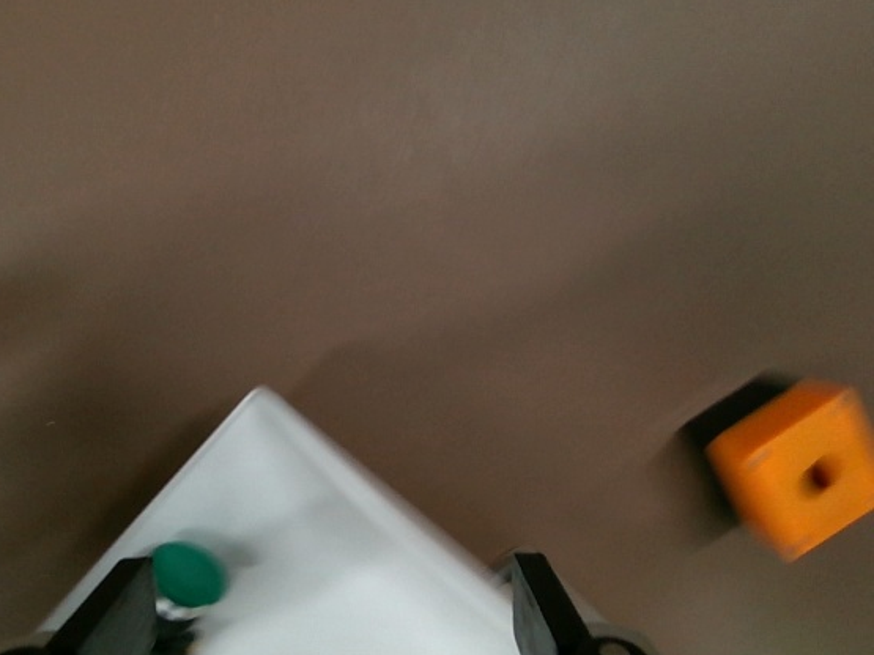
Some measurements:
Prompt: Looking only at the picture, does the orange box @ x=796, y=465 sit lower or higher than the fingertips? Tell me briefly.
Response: The orange box @ x=796, y=465 is higher in the picture.

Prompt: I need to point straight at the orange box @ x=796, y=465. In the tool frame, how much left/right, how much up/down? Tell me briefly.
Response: Go 26.6cm right and 3.7cm down.

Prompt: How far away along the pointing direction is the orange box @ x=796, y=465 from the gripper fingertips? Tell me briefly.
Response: The orange box is 19.3cm ahead.

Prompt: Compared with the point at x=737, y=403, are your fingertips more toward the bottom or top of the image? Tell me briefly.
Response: The fingertips are closer to the bottom edge than the point at x=737, y=403.

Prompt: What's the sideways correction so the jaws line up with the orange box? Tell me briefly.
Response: Best guess: 26.6cm right.

